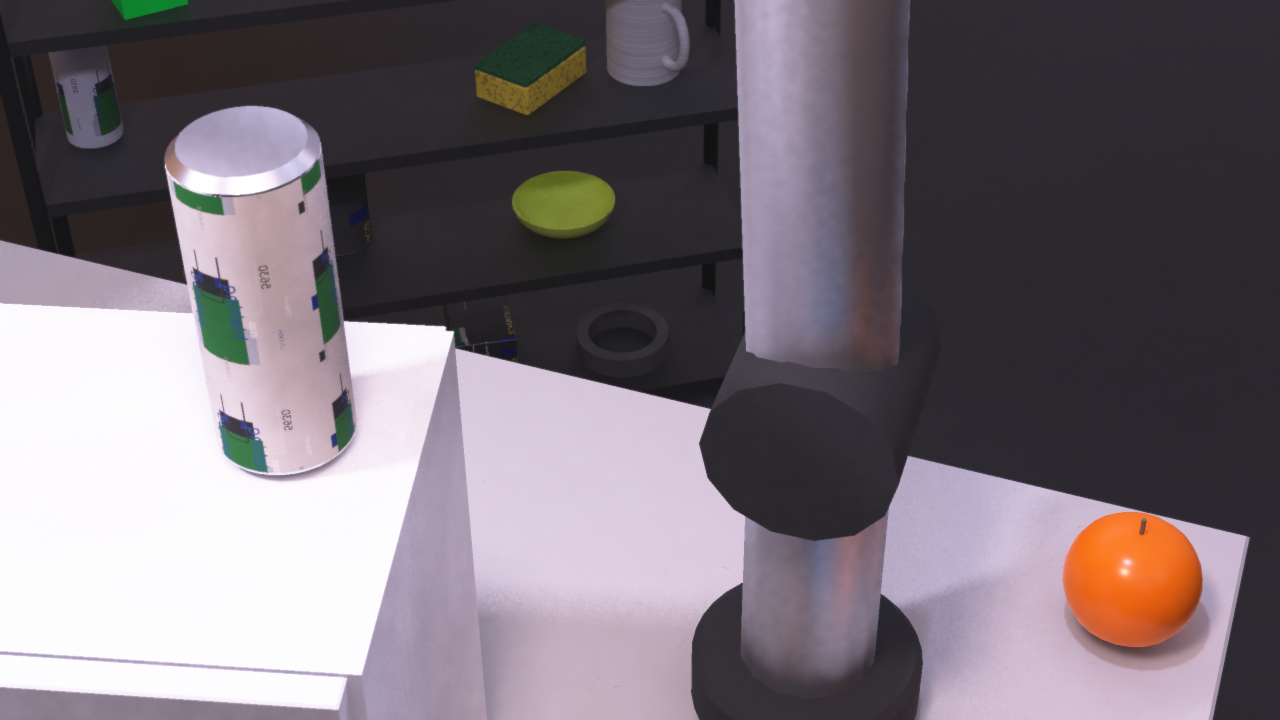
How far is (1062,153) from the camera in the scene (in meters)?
2.538

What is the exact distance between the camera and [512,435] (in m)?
1.182

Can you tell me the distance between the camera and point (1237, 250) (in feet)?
7.784

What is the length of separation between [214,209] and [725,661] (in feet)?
1.396

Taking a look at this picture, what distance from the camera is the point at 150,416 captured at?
2.547 ft

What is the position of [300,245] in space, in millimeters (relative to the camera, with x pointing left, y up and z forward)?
(117, 39, 687)

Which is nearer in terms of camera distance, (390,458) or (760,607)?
(390,458)

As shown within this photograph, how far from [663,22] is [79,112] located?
22.22 inches

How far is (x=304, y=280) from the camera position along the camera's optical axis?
696 mm

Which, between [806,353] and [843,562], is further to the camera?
[843,562]

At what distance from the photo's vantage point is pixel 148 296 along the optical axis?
1.291 meters

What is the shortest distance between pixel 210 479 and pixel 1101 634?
0.496m

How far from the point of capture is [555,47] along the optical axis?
198.1cm

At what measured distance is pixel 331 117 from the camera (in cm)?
195.5

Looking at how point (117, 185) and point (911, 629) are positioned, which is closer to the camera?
point (911, 629)

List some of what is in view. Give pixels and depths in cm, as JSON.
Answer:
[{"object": "can", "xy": [263, 287], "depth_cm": 68.9}]

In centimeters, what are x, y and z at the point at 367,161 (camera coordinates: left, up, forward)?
(25.9, 18.8, 189.7)

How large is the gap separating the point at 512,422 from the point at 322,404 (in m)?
0.462
